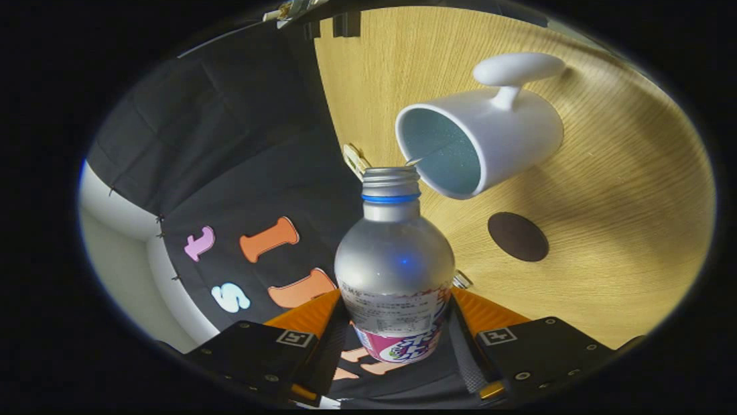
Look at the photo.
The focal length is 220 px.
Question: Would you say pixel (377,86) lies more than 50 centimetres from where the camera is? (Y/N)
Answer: N

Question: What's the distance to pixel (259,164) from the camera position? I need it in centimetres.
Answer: 69.7 centimetres

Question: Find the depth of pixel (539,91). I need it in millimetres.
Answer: 81 millimetres

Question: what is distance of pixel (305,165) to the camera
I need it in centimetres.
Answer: 71.4 centimetres

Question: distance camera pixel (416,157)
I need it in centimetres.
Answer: 12.3 centimetres

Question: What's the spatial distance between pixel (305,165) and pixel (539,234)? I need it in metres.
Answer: 0.699 metres

